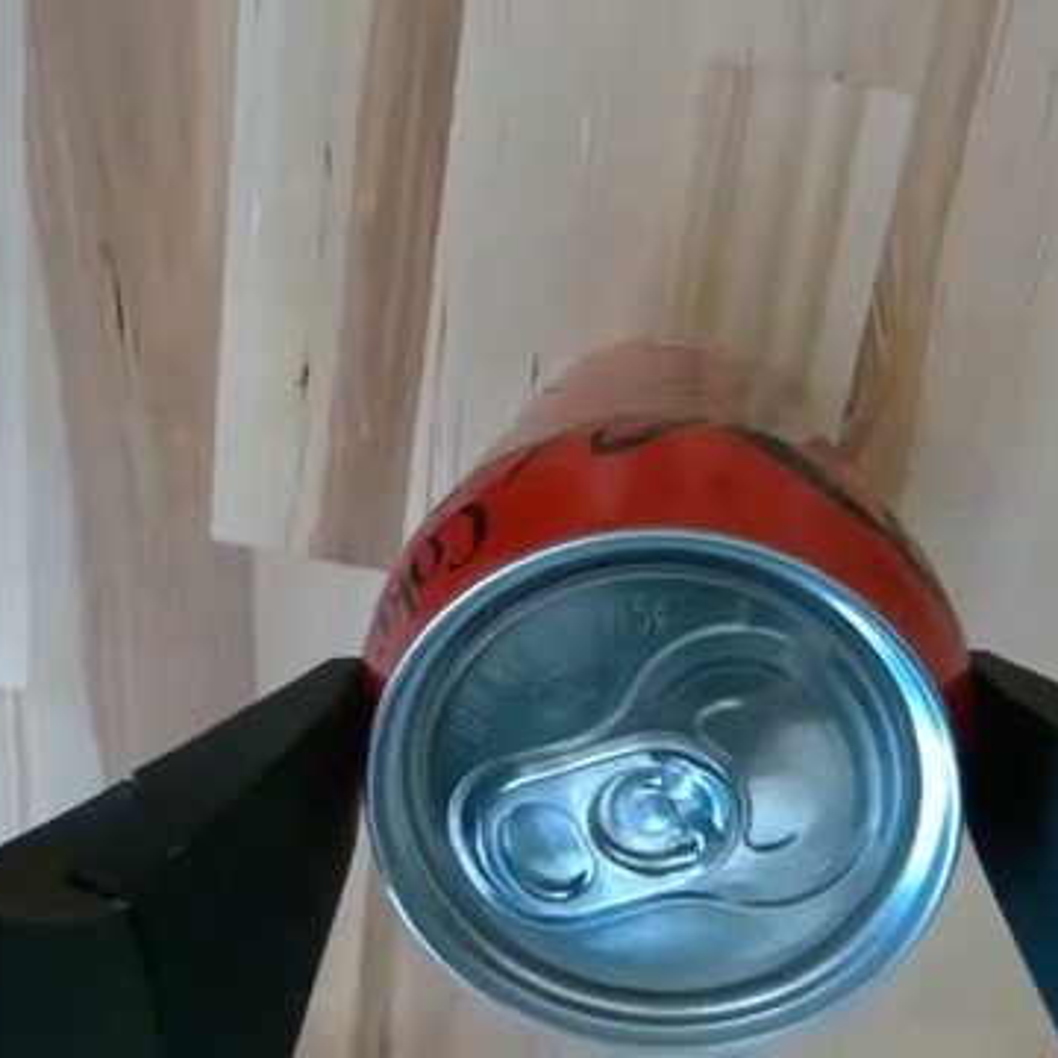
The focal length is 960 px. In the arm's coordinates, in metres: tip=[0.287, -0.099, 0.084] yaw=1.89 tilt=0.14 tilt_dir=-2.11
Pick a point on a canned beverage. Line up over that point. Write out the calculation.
Canned beverage: pixel (668, 645)
Spot straight below the gripper: (662, 704)
Error right in the picture: about 0.001 m
Error up in the picture: about 0.015 m
Picture right, in the arm's axes = (cos(yaw), sin(yaw)) = (cos(1.89), sin(1.89)) = (-0.314, 0.949)
Picture up, in the arm's axes = (-sin(yaw), cos(yaw)) = (-0.949, -0.314)
Move = error right * picture right + error up * picture up = 0.001 * (-0.314, 0.949) + 0.015 * (-0.949, -0.314) = (-0.015, -0.004) m
Goal = tip + move = (0.287, -0.099) + (-0.015, -0.004) = (0.272, -0.103) m
Length of the move = sqrt((-0.015)^2 + (-0.004)^2) = 0.016 m
Already lined up (within 0.02 m)? 0.016 < 0.02, so yes
